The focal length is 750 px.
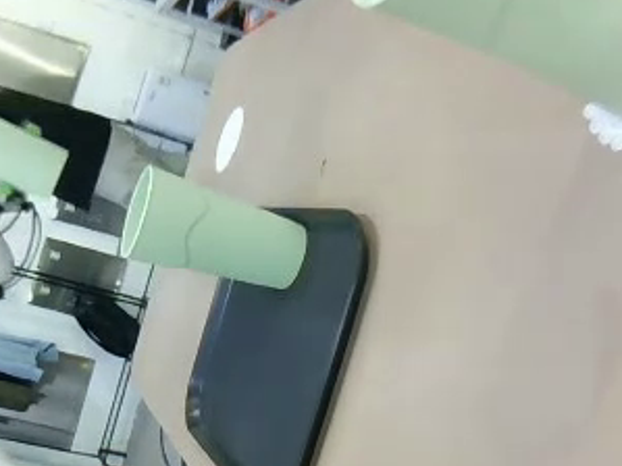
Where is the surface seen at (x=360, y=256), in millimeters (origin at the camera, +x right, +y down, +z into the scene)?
(39, 18, 579)

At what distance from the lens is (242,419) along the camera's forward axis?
0.711 metres

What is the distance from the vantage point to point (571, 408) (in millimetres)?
352

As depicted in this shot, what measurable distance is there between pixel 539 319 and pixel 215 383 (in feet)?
1.588

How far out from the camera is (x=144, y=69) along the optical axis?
4.385 meters

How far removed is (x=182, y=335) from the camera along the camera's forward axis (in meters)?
1.002

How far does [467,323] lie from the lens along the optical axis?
452mm

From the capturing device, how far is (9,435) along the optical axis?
417.0 cm

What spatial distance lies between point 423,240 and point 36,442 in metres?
4.279

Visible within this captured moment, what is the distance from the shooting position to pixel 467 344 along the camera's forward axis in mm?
445

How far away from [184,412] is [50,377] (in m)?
3.705

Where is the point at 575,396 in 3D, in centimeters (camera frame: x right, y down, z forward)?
(13.2, 7.6, 35.1)

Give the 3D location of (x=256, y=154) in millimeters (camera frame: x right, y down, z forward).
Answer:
(-65, -96, 926)

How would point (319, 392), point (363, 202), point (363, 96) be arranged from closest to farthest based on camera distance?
point (319, 392), point (363, 202), point (363, 96)

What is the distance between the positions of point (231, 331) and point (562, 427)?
1.650ft

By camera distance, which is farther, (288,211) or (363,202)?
(288,211)

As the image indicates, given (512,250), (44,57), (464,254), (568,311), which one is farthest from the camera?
(44,57)

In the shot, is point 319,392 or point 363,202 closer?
point 319,392

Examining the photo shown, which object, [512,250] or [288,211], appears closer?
[512,250]

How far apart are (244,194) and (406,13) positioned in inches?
24.97

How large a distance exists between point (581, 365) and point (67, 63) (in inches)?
167.85

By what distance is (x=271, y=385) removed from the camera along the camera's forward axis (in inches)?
26.44

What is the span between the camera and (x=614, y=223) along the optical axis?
365 millimetres
